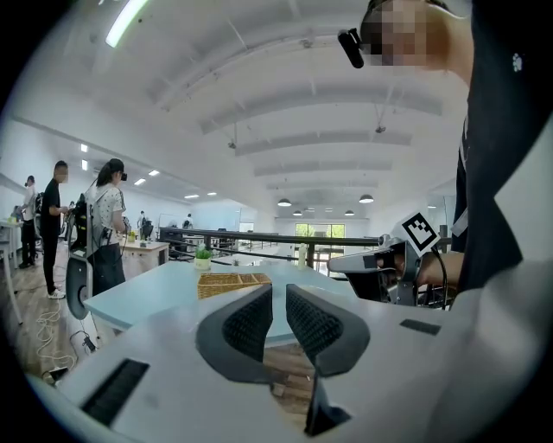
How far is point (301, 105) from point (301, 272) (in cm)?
286.5

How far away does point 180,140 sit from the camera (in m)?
2.203

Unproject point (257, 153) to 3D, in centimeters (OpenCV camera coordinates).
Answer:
(-67.6, -221.4, 402.1)

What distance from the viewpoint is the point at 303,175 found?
4838mm

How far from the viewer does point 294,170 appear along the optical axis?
4.549 meters

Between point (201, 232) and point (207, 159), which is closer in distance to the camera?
point (201, 232)

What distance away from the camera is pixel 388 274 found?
0.157 meters

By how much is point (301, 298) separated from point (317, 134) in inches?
156.22

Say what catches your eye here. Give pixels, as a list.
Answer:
- basket (233, 284)

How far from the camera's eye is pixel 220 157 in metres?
3.501

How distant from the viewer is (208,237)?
1694mm

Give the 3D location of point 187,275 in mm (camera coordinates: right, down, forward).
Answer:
(-548, 334, 667)

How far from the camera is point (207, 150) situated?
9.861 ft

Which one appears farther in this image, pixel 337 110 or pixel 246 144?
pixel 246 144

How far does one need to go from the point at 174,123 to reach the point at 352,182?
19.230 ft

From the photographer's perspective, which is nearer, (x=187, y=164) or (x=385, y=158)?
(x=187, y=164)

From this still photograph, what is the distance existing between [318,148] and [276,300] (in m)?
4.105

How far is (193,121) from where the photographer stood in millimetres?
2370
